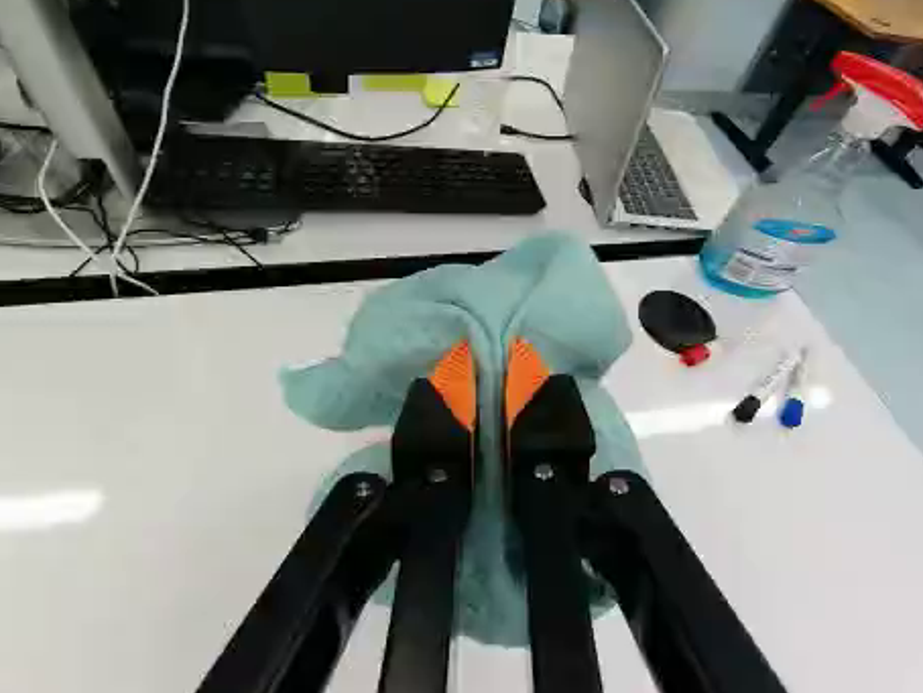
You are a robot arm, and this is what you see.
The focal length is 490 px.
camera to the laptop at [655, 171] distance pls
690 millimetres.
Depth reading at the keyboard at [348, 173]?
574 millimetres.
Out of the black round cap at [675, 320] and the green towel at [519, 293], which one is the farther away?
The black round cap.
